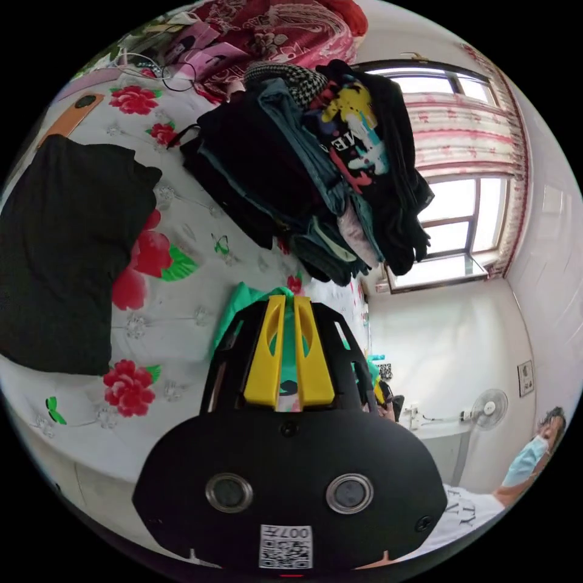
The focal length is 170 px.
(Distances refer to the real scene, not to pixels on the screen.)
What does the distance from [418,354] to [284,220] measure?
2.76 metres

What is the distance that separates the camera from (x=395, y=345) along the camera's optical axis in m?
2.35

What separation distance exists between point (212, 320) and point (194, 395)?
0.16 metres

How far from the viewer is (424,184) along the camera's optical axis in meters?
0.34

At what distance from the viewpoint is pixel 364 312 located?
2.50 metres

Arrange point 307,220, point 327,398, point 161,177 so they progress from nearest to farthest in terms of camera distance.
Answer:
point 327,398 → point 161,177 → point 307,220

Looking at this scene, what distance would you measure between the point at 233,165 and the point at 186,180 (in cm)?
11.5

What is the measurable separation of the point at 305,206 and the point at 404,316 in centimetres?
278.8

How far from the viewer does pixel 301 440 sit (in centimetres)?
4.3

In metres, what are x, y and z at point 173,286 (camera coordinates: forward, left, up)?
(0.266, 0.216, 0.019)

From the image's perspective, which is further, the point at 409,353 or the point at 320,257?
the point at 409,353

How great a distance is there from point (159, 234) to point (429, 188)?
685mm

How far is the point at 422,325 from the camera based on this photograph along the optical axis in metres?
2.24

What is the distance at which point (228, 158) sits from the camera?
288 mm

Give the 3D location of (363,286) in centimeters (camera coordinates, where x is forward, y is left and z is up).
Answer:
(276.3, -119.4, 16.5)

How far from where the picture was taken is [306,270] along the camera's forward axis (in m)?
0.80

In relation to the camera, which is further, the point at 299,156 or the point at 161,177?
the point at 299,156

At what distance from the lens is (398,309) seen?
256.6 cm

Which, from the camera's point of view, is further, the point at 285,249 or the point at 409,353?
the point at 409,353

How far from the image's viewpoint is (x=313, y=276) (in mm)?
837

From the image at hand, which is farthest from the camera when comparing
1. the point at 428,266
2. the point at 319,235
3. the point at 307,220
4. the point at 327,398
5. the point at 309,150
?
the point at 428,266

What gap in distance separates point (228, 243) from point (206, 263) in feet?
0.30

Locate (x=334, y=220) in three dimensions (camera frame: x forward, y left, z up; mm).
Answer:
(487, -128, 233)
